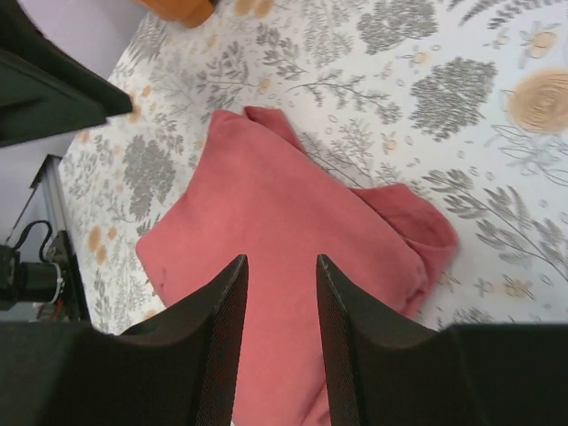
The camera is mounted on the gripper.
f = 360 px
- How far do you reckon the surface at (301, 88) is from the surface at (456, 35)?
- approx 141 millimetres
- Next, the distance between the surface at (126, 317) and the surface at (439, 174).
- ~404 millimetres
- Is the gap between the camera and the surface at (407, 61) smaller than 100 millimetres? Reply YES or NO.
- NO
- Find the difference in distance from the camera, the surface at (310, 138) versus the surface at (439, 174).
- 79 millimetres more distance.
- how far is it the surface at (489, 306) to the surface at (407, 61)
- About 193 millimetres apart.
